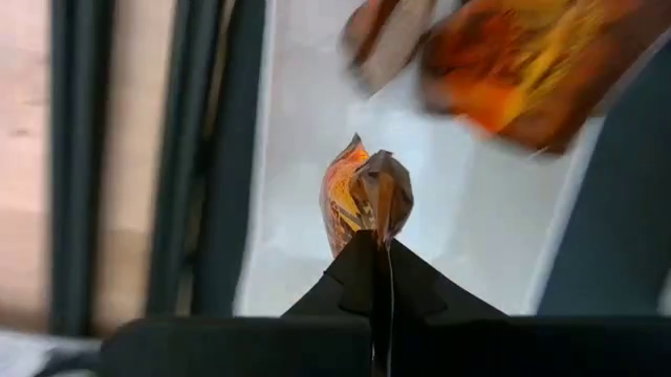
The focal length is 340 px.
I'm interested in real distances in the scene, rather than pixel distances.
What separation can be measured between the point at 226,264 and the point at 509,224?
0.639 feet

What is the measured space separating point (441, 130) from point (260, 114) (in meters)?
0.111

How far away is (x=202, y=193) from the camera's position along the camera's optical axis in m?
0.209

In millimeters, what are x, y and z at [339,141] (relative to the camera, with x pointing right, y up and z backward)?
(0, 30, -207)

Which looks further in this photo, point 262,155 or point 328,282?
point 262,155

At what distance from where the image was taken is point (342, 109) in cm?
20.2

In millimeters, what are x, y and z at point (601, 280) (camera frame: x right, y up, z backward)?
(202, -68, -258)

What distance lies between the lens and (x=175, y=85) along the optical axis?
178 mm

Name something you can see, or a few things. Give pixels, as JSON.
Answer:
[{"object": "red-orange sachet", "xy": [365, 199]}]

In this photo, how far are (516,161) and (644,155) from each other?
0.092m

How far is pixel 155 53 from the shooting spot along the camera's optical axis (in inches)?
7.23

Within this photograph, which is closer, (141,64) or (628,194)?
(141,64)

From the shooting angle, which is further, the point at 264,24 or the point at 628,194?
the point at 628,194

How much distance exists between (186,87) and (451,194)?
0.564ft

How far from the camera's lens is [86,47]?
0.167 metres

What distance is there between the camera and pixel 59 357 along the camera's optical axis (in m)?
0.211

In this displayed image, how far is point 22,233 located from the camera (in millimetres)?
203

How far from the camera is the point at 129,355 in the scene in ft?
0.114
